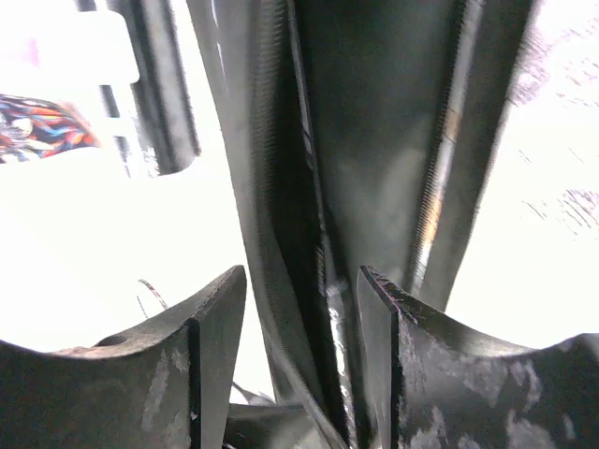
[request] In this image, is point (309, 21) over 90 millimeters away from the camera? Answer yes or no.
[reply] yes
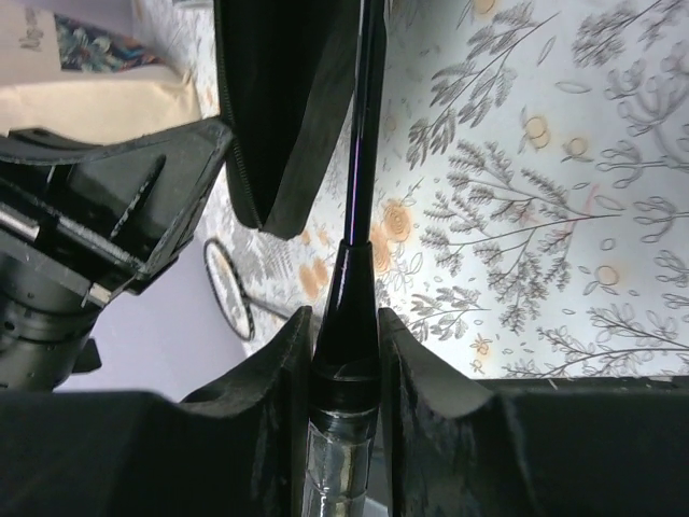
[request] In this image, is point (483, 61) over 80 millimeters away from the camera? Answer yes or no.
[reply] yes
